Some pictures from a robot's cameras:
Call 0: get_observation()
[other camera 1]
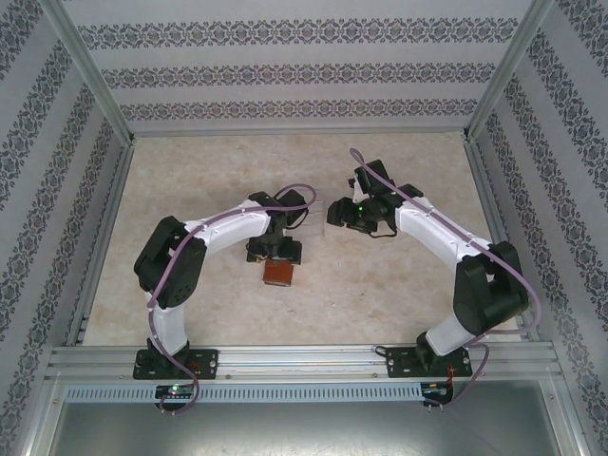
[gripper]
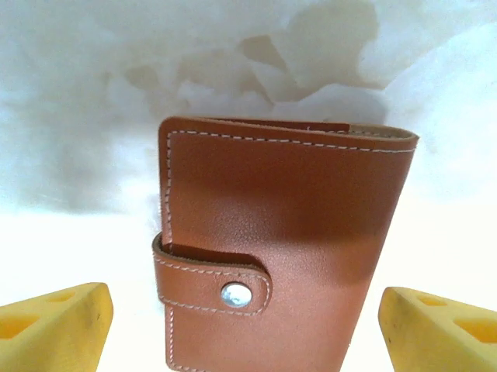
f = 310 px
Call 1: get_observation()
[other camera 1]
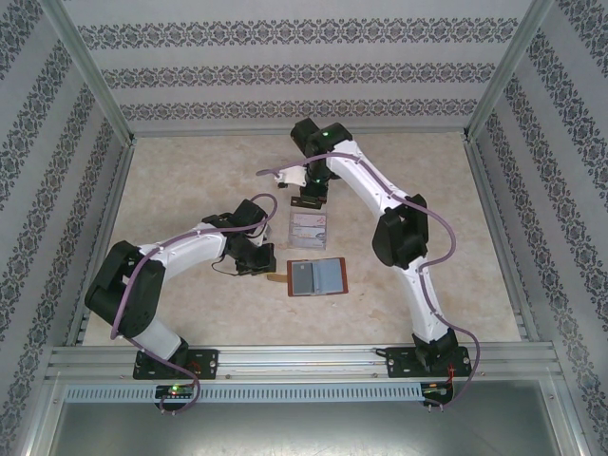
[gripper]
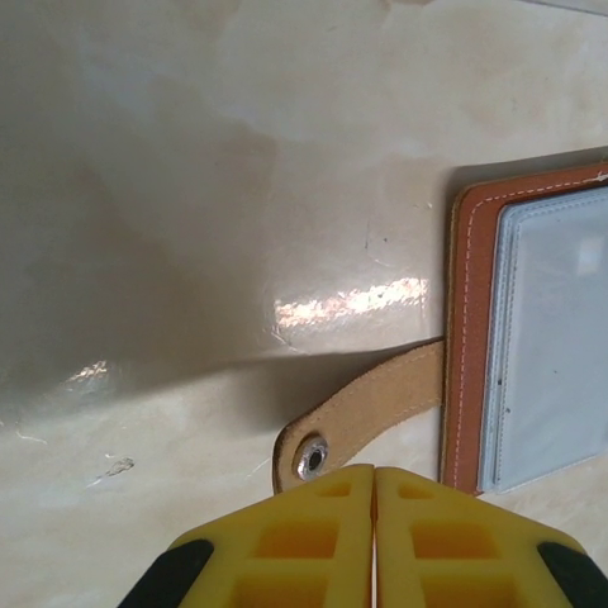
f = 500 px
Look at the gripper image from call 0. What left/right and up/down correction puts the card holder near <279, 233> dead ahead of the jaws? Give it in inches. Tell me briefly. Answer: Slide 0.4 inches to the right and 0.8 inches up.
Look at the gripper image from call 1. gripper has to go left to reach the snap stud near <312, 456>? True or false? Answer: true
